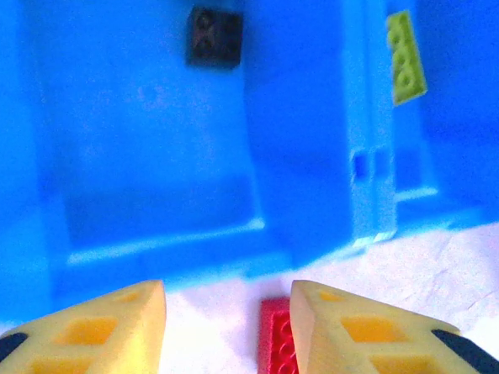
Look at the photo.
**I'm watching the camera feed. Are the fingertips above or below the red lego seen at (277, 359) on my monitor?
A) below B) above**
B)

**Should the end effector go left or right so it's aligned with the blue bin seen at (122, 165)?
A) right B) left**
B)

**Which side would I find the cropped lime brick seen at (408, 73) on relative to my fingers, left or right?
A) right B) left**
A)

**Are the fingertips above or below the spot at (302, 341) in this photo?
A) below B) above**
B)

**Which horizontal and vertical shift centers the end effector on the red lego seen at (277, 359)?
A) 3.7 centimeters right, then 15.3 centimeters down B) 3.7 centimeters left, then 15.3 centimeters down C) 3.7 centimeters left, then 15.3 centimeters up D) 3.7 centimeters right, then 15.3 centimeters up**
A)

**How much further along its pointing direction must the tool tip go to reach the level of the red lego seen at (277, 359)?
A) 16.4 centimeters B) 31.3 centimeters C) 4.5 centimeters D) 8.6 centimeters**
D)

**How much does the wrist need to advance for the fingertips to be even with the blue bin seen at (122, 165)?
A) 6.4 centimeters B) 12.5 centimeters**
B)

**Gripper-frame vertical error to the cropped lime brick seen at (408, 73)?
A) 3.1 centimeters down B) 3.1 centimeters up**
B)

